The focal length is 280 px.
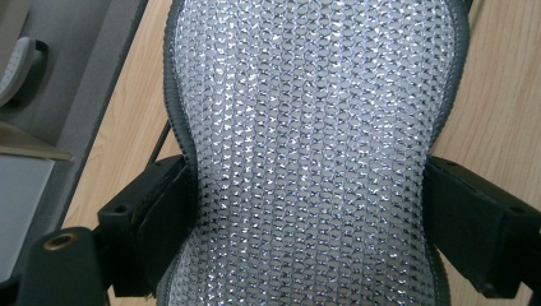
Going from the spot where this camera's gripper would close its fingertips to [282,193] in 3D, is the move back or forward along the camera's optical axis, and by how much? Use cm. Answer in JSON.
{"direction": "back", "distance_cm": 3.5}

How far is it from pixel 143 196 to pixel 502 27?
28.6 cm

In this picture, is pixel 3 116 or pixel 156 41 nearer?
pixel 156 41

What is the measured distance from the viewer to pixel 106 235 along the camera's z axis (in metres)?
0.060

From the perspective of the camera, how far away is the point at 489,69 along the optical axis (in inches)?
8.57

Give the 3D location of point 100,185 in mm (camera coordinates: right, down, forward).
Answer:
(-220, 42, 354)

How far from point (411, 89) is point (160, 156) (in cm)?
30.3

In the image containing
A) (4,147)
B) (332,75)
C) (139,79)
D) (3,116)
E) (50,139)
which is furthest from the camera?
(3,116)

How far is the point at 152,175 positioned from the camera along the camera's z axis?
0.077m

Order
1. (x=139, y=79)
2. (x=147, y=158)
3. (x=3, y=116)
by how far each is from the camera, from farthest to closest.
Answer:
(x=3, y=116), (x=139, y=79), (x=147, y=158)

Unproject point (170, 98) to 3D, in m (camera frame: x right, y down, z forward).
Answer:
(-0.030, -0.016, 0.082)

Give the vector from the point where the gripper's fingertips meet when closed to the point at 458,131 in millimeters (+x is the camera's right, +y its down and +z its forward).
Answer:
(140, -24, 105)

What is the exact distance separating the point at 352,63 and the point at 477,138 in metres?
0.195

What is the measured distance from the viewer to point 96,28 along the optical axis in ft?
4.359

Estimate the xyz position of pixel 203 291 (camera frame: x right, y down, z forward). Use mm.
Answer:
(-20, 41, 82)

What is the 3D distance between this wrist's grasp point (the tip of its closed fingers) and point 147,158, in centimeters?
27.1

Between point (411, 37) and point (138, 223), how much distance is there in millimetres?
84

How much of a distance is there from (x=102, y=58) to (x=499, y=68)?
1485 mm

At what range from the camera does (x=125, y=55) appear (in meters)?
1.224

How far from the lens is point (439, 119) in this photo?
0.079 meters

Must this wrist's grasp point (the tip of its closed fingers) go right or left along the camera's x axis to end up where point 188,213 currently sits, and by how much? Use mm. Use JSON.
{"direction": "left", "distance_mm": 35}

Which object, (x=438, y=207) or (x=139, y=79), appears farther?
(x=139, y=79)

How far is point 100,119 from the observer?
1235 millimetres

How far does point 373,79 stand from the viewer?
7.6 cm

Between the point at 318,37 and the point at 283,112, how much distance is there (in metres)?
0.023

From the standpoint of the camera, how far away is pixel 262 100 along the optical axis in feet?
0.255
